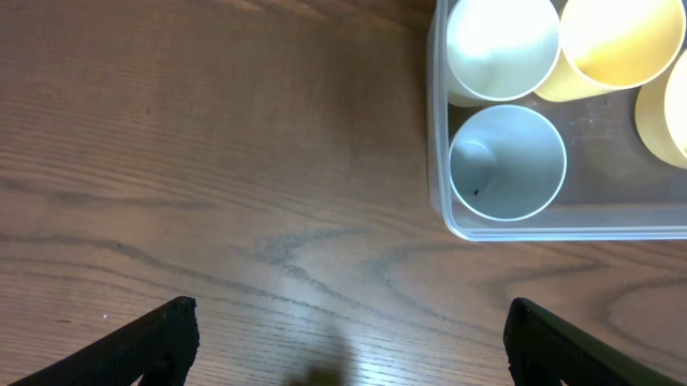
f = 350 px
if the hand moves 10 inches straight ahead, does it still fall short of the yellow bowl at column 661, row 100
no
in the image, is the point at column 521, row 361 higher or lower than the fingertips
lower
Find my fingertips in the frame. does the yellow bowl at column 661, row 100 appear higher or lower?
higher
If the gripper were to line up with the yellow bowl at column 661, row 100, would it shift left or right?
right
